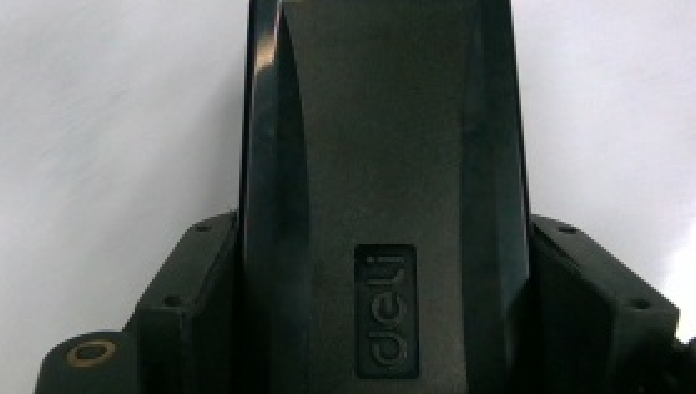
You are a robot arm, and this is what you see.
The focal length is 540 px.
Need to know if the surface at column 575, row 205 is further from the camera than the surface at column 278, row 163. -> Yep
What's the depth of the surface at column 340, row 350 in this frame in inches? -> 3.0
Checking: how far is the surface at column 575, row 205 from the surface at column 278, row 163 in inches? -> 2.9
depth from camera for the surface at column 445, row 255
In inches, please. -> 3.2
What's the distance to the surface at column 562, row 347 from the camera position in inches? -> 3.0
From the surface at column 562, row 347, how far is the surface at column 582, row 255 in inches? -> 0.5
